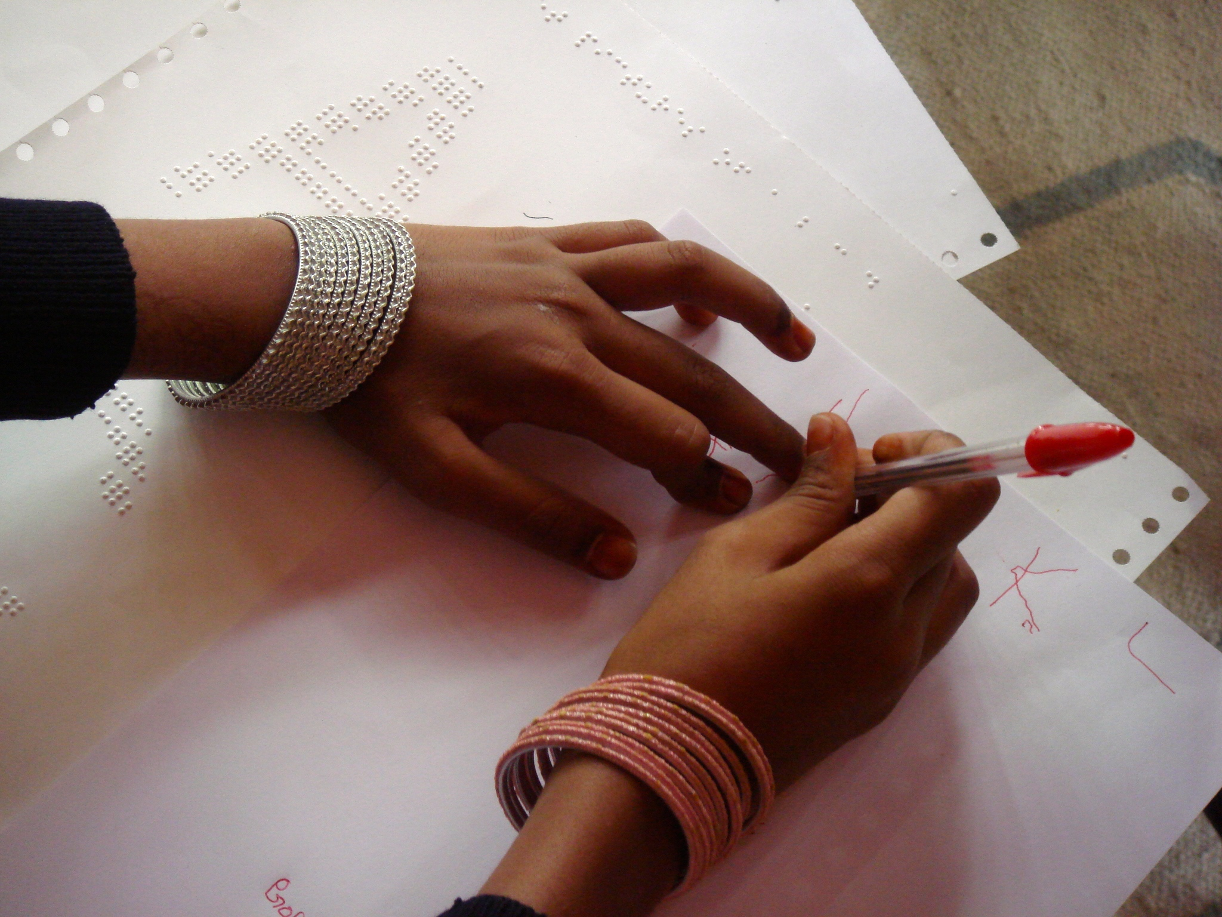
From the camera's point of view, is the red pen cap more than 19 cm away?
yes
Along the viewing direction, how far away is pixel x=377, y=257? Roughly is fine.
34 cm
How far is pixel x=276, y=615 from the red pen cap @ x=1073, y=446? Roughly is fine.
25 cm
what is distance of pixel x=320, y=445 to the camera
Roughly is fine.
37 cm
